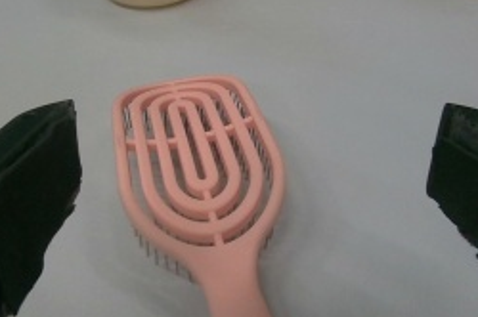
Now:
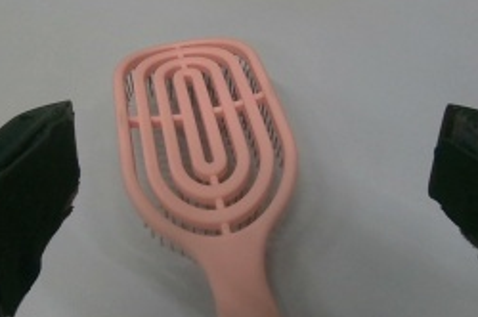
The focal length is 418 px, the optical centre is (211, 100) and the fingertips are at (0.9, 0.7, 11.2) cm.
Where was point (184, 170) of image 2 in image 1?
[178, 187]
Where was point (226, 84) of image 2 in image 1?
[218, 112]
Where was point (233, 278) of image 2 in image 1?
[226, 286]
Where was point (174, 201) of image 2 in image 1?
[169, 214]
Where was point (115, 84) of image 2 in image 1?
[113, 114]
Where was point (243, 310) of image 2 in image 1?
[237, 316]
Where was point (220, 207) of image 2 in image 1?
[213, 219]
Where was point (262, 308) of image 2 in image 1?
[256, 314]
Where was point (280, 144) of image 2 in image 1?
[269, 163]
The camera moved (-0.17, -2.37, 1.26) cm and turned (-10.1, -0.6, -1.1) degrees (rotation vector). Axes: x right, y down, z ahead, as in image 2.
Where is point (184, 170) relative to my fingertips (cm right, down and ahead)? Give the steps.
Same point in image 1: (178, 187)
Lens distortion: small
Corrected for the turn = (178, 187) rotated by (10.1, 0.6, 1.1) degrees = (182, 111)
Disparity in y = 111 - 170 = -59 px
Pixels from centre = 111 - 100 = 11 px
Depth = (focal length * move down - pixels from centre * move ahead) / disparity = (418 * (-2.37) - 11 * 1.26) / (-59) = (-990.66 - 13.86) / (-59) = -1004.52 / (-59) = 17.0 cm
Right of the camera = (x - centre x) * depth / focal length = (184 - 211) * 17.0 / 418 = -1.1 cm
Down from the camera = (y - centre y) * depth / focal length = (170 - 100) * 17.0 / 418 = 2.8 cm
Offset = (right, down, depth) - fingertips = (-1.1, 2.8, 17.0) - (0.9, 0.7, 11.2) = (-2.0, 2.1, 5.8) cm
If I closed now, would that point be between the fingertips? no
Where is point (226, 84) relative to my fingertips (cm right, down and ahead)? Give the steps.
Same point in image 1: (218, 112)
Lens distortion: small
Corrected for the turn = (218, 112) rotated by (10.1, 0.6, 1.1) degrees = (223, 38)
Disparity in y = 38 - 84 = -46 px
Pixels from centre = 38 - 100 = -62 px
Depth = (focal length * move down - pixels from centre * move ahead) / disparity = (418 * (-2.37) - (-62) * 1.26) / (-46) = (-990.66 - (-78.12)) / (-46) = -912.54 / (-46) = 19.8 cm
Right of the camera = (x - centre x) * depth / focal length = (226 - 211) * 19.8 / 418 = 0.7 cm
Down from the camera = (y - centre y) * depth / focal length = (84 - 100) * 19.8 / 418 = -0.8 cm
Offset = (right, down, depth) - fingertips = (0.7, -0.8, 19.8) - (0.9, 0.7, 11.2) = (-0.2, -1.5, 8.6) cm
If I closed now, would that point be between the fingertips? no
